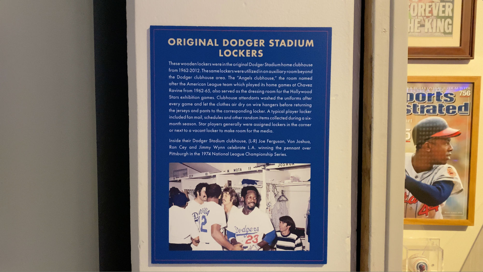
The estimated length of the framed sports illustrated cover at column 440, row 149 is 13.1 inches.
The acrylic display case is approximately 3.7 inches in width.
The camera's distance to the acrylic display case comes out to 29.0 inches.
